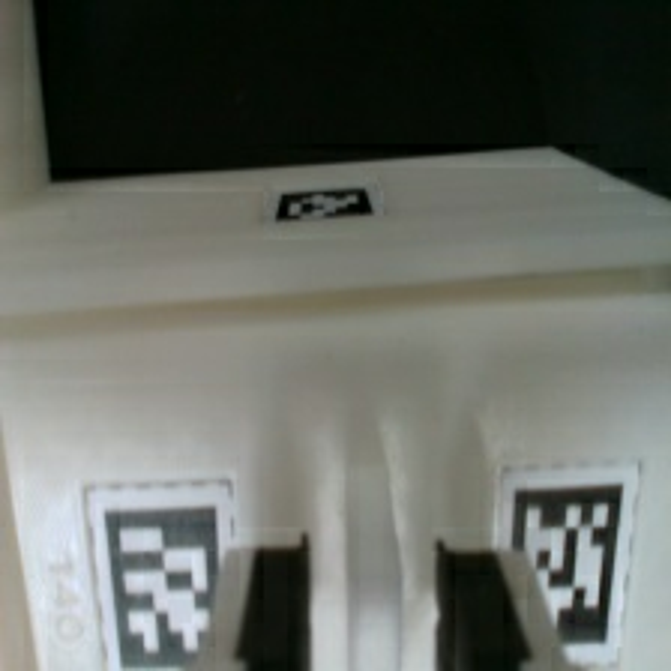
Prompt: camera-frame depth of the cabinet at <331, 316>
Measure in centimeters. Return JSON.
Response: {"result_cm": 7.2}

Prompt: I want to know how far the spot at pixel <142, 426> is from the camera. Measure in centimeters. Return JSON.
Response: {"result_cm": 7.5}

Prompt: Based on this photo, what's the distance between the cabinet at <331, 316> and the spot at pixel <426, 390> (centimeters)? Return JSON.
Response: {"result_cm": 1.9}

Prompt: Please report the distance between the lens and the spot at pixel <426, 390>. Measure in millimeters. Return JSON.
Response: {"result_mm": 79}

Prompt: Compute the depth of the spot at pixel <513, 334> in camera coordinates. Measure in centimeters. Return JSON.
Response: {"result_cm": 8.0}

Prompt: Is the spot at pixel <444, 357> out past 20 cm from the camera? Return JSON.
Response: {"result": false}

